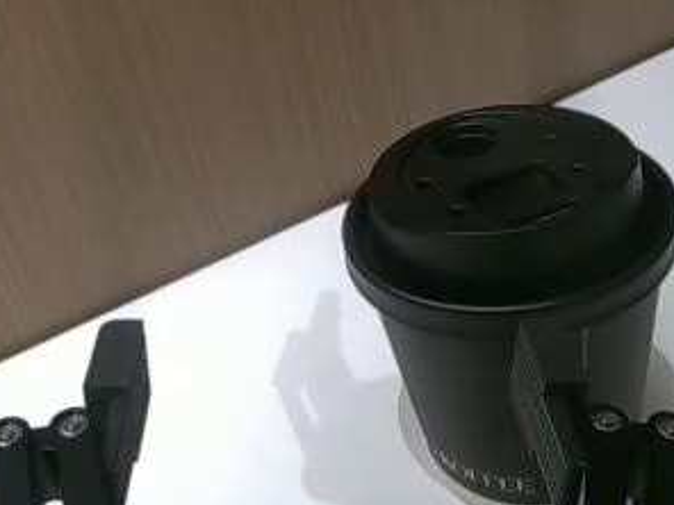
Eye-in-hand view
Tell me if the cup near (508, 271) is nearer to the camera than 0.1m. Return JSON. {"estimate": false}
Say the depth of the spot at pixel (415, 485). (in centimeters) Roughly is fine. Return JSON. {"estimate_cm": 30}
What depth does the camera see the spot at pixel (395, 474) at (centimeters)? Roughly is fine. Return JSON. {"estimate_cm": 30}
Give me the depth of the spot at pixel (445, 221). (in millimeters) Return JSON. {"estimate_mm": 223}
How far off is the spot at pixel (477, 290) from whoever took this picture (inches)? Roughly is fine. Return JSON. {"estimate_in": 8}
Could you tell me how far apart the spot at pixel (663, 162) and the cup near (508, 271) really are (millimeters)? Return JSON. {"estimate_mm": 230}
